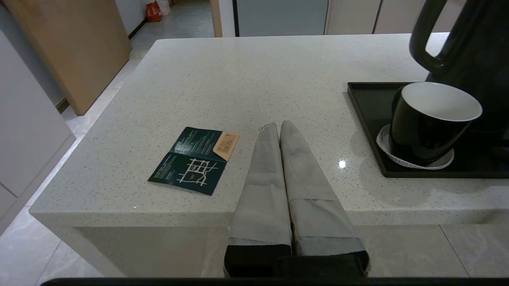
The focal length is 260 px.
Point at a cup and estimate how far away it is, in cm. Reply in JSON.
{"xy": [423, 118], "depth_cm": 30.8}
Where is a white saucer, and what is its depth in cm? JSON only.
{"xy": [444, 161], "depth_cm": 35.8}
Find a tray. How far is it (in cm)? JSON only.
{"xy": [481, 160], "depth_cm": 37.0}
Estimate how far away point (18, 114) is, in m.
1.134
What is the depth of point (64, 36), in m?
1.516
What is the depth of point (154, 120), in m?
0.463
